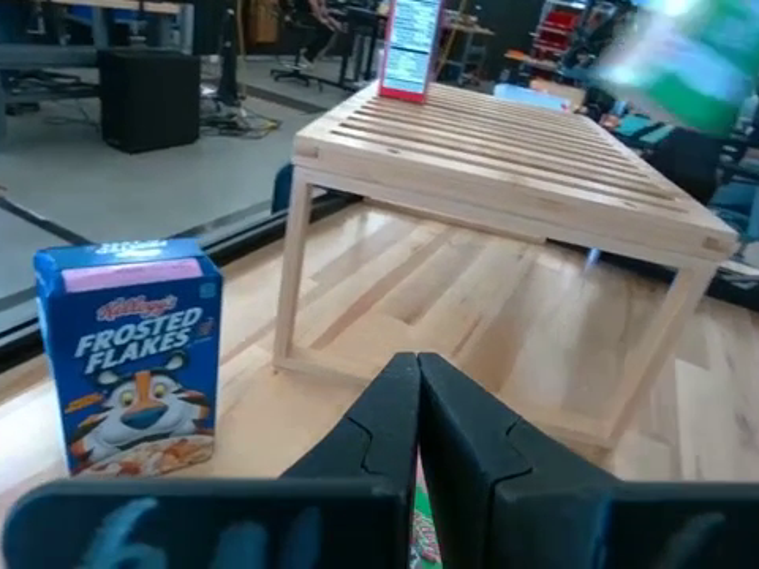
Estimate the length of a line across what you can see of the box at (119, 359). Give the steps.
Physical span ≈ 7.3 cm
Edges: (49, 366), (219, 351)
Apparent span = sqrt((219 - 49)^2 + (366 - 351)^2) = 171 px
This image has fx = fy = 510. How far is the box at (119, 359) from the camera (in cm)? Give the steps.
Depth = focal length * physical span / apparent span = 510 * 7.3 / 171 = 21.8 cm
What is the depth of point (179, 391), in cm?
25.6
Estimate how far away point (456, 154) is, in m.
0.314
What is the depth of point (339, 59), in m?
5.874
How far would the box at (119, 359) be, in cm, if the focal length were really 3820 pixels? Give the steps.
Depth = focal length * physical span / apparent span = 3820 * 7.3 / 171 = 163.1 cm
